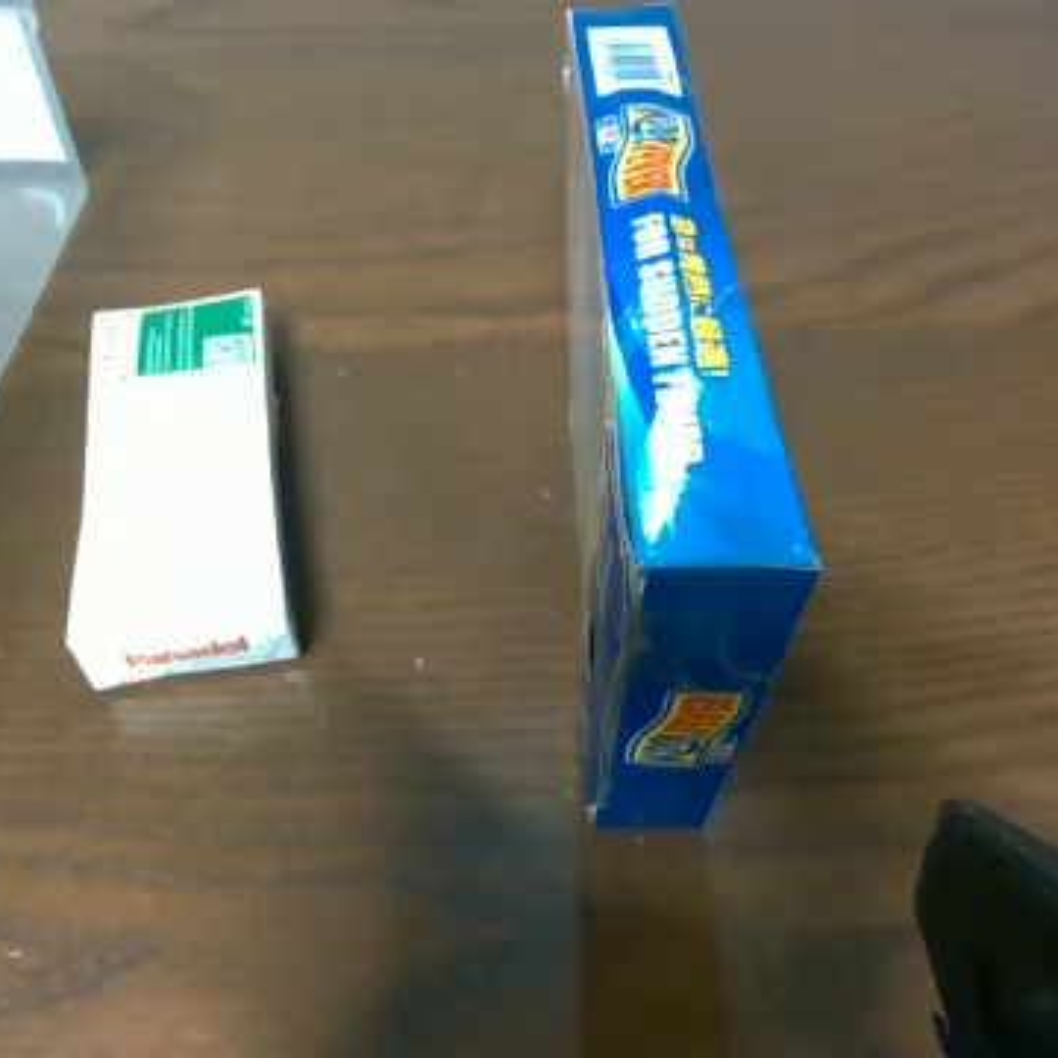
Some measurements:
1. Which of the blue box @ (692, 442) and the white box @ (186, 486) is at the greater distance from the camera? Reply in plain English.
Probably the white box.
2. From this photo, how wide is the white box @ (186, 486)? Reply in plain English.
roughly 0.049 m
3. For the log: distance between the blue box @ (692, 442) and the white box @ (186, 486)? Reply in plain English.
approx 0.146 m
